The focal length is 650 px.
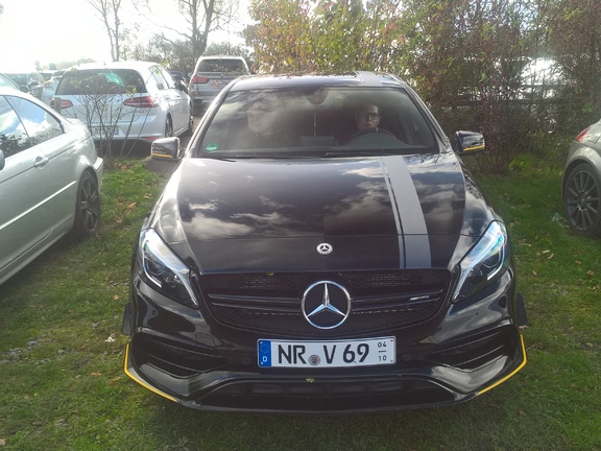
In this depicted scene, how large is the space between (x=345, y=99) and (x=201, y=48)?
34833mm

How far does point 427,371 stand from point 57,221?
3.70 meters

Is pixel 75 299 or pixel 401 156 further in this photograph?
pixel 75 299

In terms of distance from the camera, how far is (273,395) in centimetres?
261

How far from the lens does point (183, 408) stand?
3.17 metres

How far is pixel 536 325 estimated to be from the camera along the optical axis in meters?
4.12

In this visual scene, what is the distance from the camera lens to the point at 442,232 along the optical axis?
287cm

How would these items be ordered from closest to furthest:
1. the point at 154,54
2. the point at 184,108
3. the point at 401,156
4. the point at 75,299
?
the point at 401,156
the point at 75,299
the point at 184,108
the point at 154,54

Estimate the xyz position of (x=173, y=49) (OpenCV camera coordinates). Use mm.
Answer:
(-8530, -11833, 43772)

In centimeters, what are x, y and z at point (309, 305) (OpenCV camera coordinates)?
(4, 32, 261)

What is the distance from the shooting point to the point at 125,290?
4.86 meters

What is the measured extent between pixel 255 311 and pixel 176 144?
6.64ft

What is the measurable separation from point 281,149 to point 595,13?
19.4 feet

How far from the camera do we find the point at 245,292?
267cm

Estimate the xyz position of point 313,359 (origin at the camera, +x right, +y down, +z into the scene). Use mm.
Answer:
(52, 532, 2574)

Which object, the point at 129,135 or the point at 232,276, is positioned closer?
the point at 232,276

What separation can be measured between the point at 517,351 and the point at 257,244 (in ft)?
4.06

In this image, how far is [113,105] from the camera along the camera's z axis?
9.79 meters

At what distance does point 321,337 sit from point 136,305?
34.8 inches

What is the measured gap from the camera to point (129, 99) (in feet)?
32.1

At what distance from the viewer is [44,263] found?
18.0ft

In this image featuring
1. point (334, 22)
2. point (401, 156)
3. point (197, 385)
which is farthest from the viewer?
point (334, 22)
